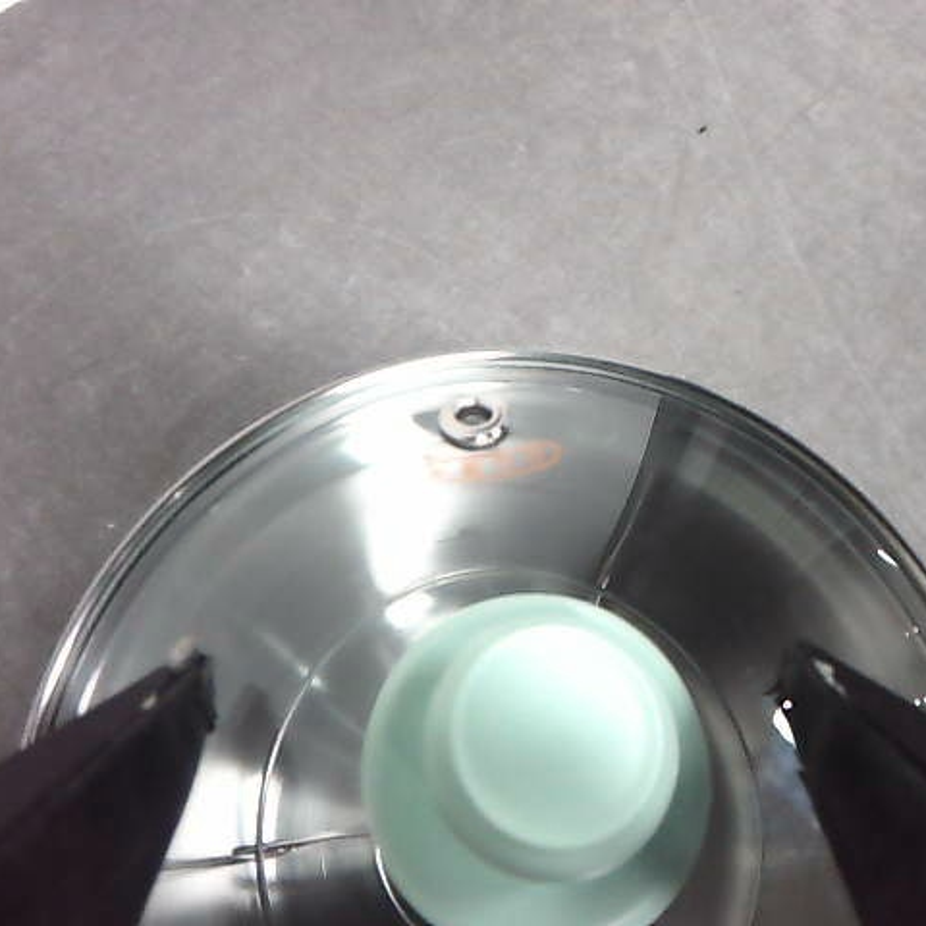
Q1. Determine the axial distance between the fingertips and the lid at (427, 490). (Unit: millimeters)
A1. 66 mm

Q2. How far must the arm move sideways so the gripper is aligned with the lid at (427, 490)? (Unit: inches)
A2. 0.6 in to the left

